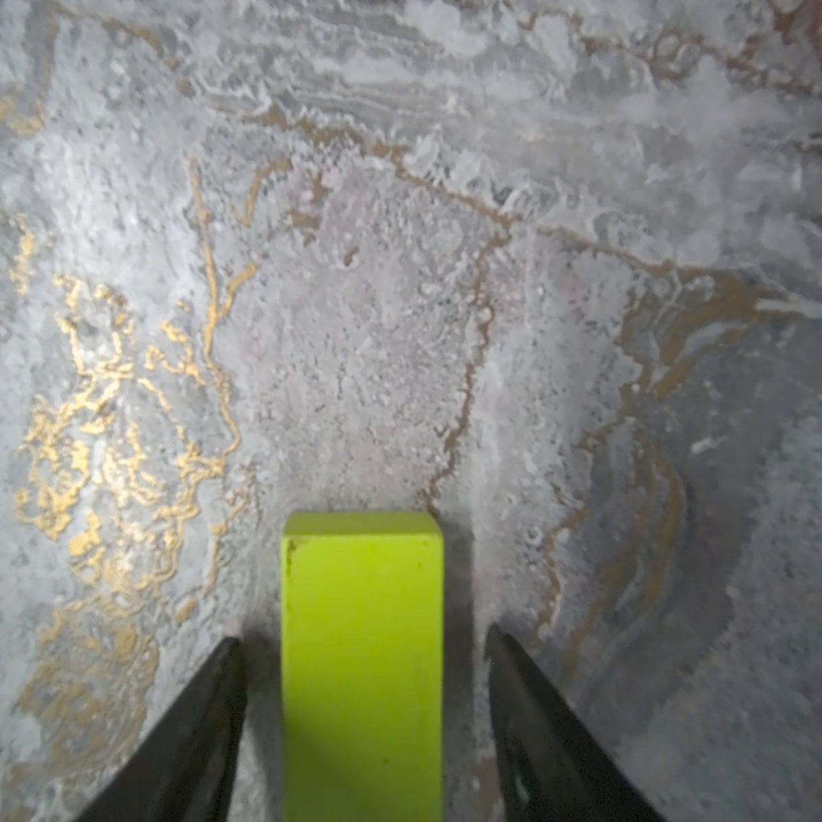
The sideways and vertical offset from the gripper's axis to the lime green block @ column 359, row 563 is 0.2 centimetres left and 2.8 centimetres up.
